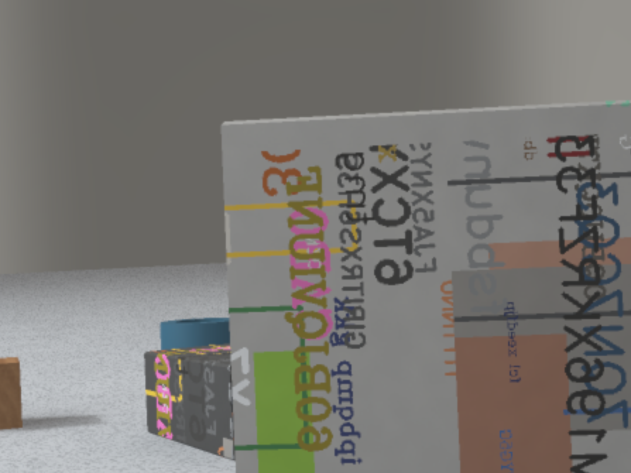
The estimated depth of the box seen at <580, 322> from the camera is 220 mm.
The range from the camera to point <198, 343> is 669 mm.
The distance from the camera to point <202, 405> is 341 mm.
